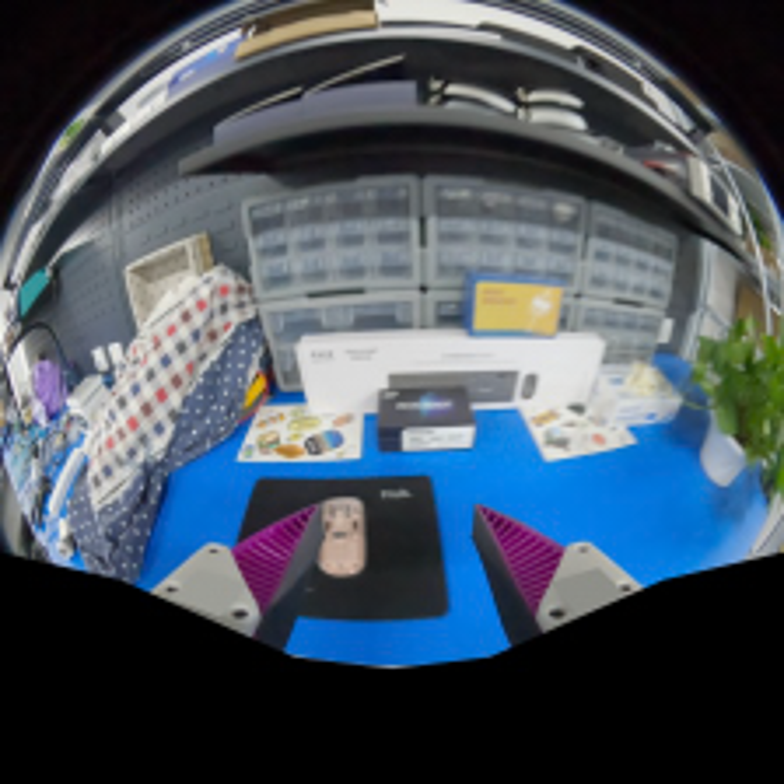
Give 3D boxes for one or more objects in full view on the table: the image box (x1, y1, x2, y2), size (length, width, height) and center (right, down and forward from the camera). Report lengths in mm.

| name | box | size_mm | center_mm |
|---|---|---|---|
| small black box | [378, 388, 476, 452] | [143, 81, 57] | [51, 49, 476] |

